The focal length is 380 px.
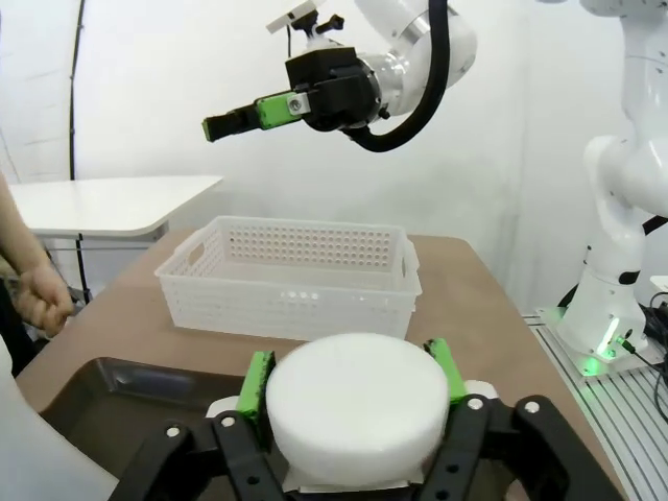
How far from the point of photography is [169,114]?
4.147 feet

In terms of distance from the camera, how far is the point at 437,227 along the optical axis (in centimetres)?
148.5

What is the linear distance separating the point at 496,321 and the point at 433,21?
14.50 inches

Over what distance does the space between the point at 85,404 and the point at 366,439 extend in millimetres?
316

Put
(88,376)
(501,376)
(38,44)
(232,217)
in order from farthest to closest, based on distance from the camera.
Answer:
1. (38,44)
2. (232,217)
3. (501,376)
4. (88,376)

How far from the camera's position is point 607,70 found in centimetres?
114.5

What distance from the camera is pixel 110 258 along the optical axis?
120.2 cm

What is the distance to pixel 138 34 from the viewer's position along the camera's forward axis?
1.154 metres

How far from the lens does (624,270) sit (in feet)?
1.817

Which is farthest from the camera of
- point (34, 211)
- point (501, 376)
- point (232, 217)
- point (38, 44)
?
point (38, 44)

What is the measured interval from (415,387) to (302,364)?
3.5cm

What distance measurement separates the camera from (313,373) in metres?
0.109

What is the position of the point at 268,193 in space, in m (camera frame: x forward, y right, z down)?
(1.387, -0.242, -0.230)

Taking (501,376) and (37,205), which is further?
(37,205)

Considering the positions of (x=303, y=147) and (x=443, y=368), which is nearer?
(x=443, y=368)

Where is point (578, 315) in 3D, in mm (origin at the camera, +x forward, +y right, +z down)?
(630, 481, 119)

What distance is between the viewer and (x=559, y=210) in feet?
4.677

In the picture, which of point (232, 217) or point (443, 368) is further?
point (232, 217)

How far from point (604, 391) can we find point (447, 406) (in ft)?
2.132

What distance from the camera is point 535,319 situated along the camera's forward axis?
0.744 m

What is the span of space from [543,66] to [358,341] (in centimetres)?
157.2

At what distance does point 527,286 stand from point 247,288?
5.046ft

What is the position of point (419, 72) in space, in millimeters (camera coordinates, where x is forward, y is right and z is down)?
(409, 102, -218)
